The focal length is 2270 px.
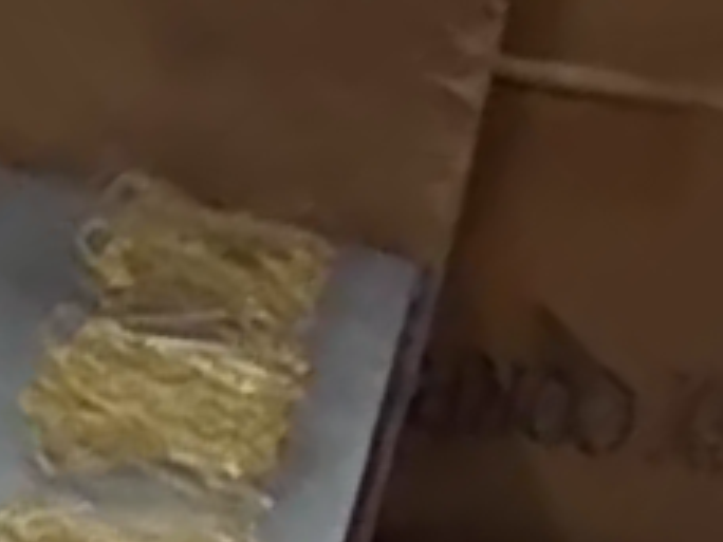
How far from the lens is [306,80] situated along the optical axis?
2.366ft

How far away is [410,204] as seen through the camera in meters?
0.743

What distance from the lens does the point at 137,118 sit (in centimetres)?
75.0

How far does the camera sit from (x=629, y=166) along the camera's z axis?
796mm

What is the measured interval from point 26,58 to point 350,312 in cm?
14.4

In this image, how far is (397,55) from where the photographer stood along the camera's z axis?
0.706 metres

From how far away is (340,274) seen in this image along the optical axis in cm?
69.9

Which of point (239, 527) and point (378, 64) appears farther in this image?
point (378, 64)

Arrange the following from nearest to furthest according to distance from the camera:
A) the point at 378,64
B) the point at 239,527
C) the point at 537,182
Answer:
the point at 239,527 → the point at 378,64 → the point at 537,182

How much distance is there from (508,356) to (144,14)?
7.21 inches

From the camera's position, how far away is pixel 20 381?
2.076ft

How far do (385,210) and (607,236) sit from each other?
122mm

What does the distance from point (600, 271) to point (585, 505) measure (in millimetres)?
91

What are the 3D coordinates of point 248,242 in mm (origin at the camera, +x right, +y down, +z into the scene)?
(-35, -9, 699)

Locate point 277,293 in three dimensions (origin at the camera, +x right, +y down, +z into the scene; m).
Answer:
(-0.025, 0.007, 0.683)

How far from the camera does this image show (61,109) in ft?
2.478

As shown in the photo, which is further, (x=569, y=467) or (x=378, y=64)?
(x=569, y=467)

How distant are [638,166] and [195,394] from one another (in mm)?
221

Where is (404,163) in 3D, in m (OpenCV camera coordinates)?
(0.013, -0.034, 0.730)

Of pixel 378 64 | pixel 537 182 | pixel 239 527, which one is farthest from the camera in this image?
pixel 537 182

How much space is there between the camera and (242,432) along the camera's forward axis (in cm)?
62.8

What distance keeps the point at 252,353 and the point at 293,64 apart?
0.375 feet
